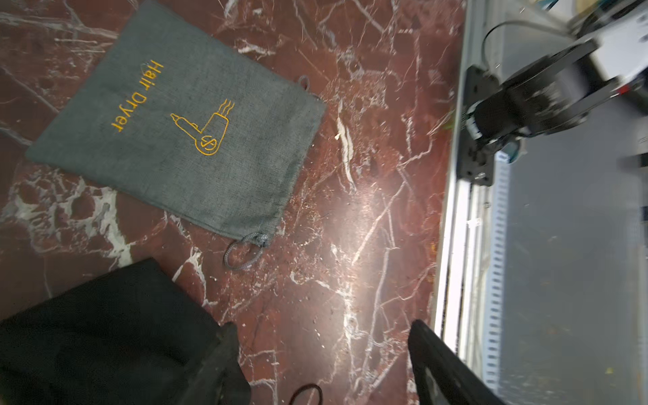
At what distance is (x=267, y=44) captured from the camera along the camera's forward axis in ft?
1.03

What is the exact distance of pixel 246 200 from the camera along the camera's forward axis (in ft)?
0.93

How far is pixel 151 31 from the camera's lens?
0.891ft

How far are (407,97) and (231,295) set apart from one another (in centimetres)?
37.6

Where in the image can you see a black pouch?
(105, 333)

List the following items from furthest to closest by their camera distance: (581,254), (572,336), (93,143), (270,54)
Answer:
(581,254) → (572,336) → (270,54) → (93,143)

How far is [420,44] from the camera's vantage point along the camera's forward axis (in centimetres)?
39.0

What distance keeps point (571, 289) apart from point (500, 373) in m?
0.22

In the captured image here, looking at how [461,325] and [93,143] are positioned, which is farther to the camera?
[461,325]

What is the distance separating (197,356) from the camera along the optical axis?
73 millimetres

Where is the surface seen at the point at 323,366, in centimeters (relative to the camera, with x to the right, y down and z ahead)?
(0.1, 19.7, 29.0)

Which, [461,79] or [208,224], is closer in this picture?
[208,224]

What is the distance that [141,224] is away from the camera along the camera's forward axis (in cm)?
25.1

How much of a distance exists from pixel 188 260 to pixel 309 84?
265mm

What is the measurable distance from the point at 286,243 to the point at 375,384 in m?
0.22

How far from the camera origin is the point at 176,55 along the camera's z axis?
0.28 meters

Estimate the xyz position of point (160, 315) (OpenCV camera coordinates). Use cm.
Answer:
(-14.7, 9.6, 20.5)

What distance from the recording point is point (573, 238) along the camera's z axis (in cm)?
43.5
